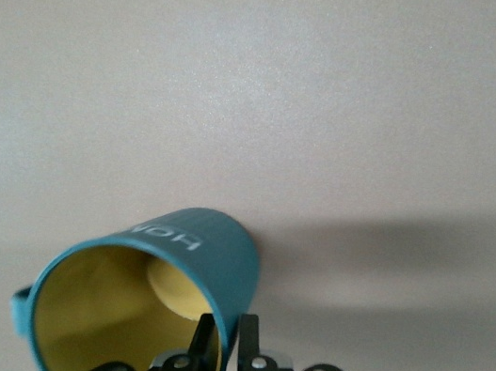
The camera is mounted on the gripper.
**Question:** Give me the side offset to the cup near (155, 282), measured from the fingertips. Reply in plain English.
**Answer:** The arm's lateral step to align the jaws with the cup near (155, 282) is 5.3 centimeters left.

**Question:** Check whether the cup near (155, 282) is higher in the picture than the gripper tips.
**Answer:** Yes.

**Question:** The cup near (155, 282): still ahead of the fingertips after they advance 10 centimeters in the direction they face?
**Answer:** no

